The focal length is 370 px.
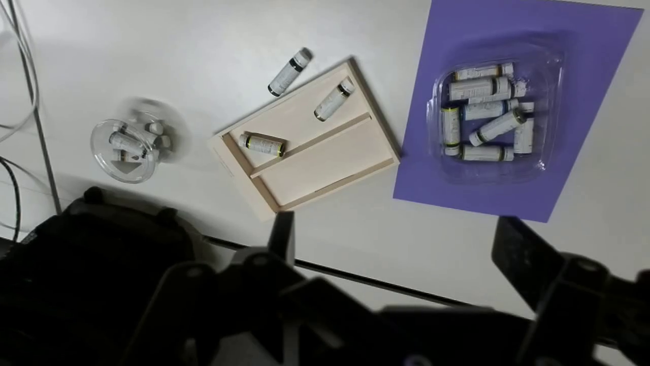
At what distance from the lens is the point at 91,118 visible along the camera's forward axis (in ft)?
2.282

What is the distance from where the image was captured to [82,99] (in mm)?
680

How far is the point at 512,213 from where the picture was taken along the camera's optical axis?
635 mm

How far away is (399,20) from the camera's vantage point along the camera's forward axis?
527mm

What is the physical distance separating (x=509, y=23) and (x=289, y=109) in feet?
1.116

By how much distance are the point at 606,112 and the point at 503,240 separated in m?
0.519

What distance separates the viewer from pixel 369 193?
2.187 feet

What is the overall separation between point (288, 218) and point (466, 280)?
0.659 metres

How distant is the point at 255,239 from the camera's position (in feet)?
2.509

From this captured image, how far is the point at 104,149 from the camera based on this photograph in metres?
0.682

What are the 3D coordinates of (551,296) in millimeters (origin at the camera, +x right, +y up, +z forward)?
(56, -28, 93)

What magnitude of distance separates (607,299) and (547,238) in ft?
2.078

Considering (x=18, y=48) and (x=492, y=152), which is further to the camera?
(x=18, y=48)

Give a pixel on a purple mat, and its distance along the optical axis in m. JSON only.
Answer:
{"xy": [584, 65], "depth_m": 0.512}

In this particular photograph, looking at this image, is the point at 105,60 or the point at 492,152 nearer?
the point at 492,152

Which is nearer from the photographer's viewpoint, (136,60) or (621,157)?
(621,157)

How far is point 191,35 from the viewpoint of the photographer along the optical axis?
59.1cm

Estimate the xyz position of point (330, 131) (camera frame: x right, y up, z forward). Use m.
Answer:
(0.005, 0.089, 0.618)
